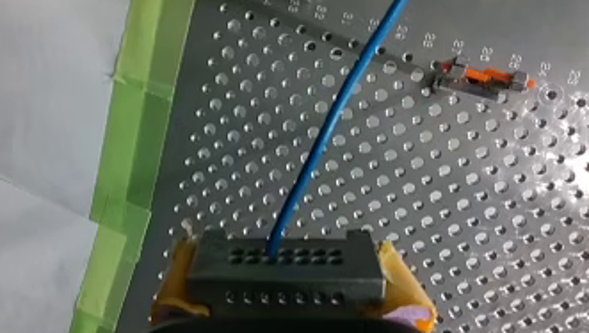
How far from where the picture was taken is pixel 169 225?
435 millimetres

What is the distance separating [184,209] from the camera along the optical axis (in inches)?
16.97

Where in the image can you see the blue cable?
(308, 177)

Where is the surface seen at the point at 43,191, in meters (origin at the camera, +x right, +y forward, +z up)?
(-0.214, 0.451, -0.021)

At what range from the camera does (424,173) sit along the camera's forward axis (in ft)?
1.306

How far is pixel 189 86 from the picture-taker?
0.416 m

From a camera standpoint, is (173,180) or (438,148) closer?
(438,148)

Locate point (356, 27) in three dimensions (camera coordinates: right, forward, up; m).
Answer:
(0.045, 0.391, 0.100)

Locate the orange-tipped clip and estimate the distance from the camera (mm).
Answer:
(483,79), 230 mm

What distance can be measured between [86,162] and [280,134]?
0.166 meters

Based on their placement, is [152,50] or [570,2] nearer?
[570,2]

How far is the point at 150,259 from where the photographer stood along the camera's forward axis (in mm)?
442

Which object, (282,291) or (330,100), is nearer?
(282,291)

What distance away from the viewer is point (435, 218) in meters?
0.401

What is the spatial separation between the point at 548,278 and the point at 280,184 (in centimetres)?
20.9

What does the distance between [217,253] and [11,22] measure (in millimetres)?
403

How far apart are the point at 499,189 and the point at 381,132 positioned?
94 mm

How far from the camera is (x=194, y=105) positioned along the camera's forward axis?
0.418 meters

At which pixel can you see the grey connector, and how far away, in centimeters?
(287, 276), 11.4 centimeters

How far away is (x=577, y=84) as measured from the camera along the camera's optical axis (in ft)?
1.229
